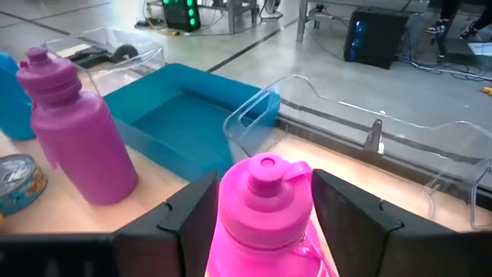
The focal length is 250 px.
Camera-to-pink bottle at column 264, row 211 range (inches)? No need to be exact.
Close to 4 inches.
